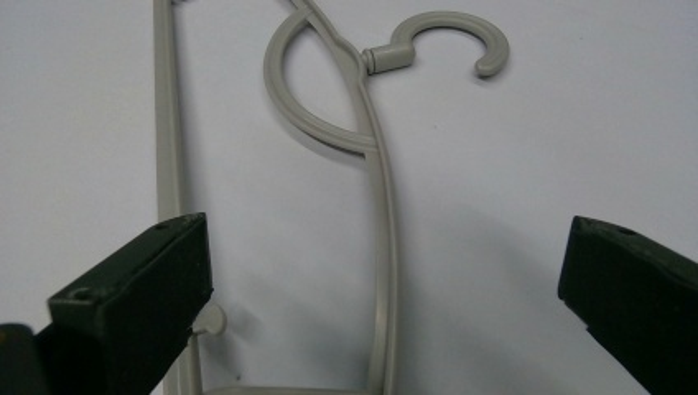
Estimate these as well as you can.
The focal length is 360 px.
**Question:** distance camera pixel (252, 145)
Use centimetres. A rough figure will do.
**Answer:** Around 17 cm

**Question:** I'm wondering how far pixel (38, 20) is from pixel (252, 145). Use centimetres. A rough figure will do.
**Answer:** Around 19 cm

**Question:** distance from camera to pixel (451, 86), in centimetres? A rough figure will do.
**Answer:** Around 19 cm

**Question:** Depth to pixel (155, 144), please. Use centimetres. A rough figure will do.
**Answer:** Around 17 cm

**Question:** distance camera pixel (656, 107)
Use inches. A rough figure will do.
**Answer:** Around 7 in

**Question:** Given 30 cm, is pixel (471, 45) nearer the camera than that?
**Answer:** Yes

